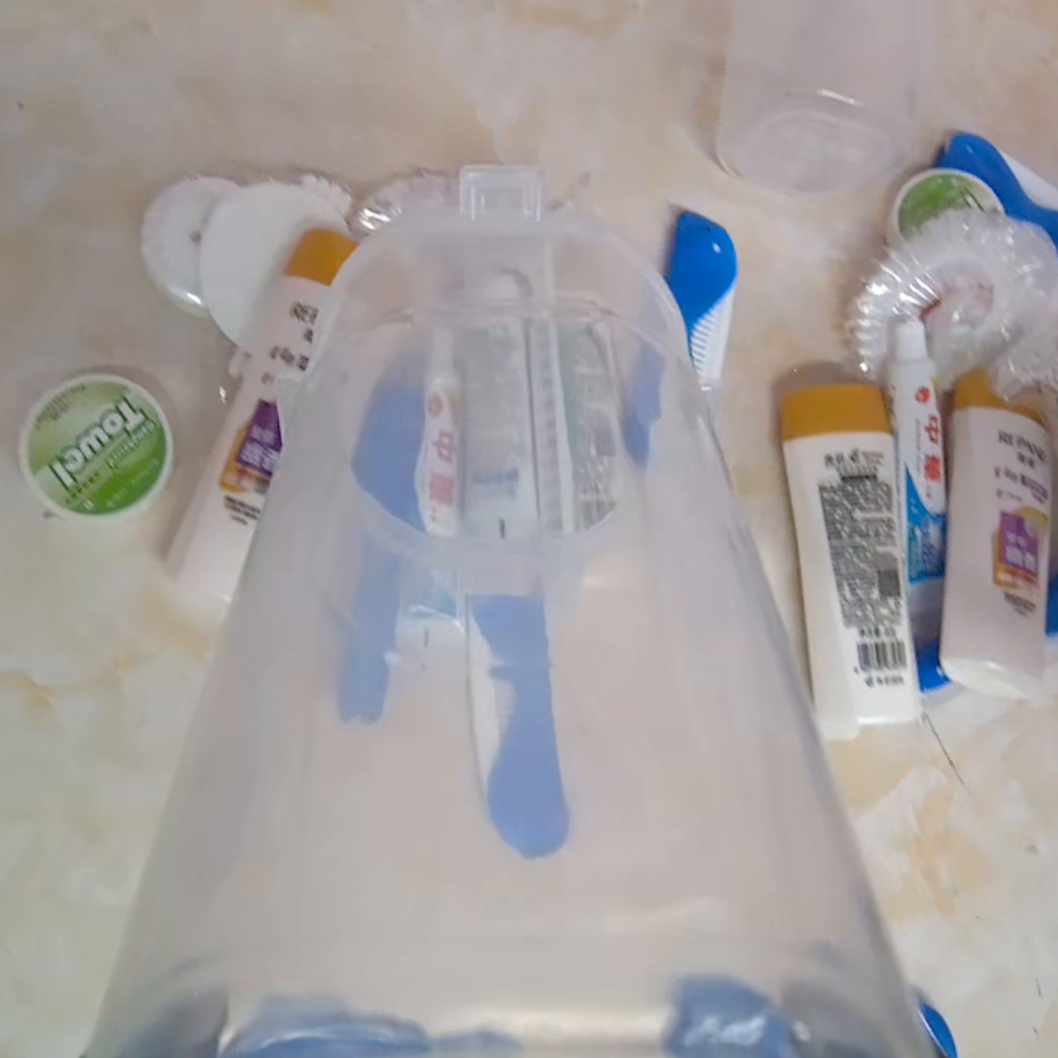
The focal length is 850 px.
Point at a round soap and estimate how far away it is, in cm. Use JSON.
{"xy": [98, 430], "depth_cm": 28.1}
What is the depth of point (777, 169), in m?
0.341
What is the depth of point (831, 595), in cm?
31.2
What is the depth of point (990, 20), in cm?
40.0
